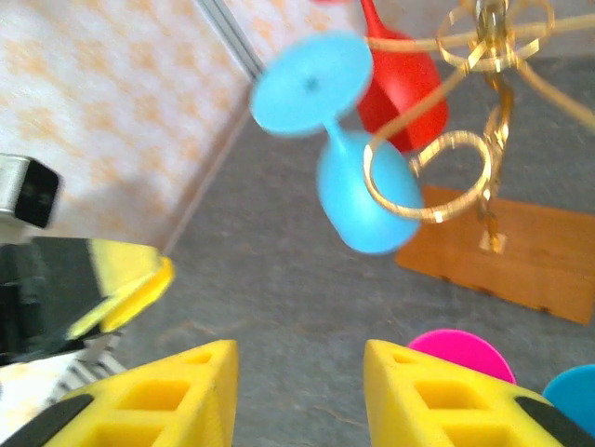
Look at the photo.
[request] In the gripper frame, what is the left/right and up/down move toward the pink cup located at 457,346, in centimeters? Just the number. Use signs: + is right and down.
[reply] (12, 14)
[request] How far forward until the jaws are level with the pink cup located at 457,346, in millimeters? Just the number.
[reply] 146
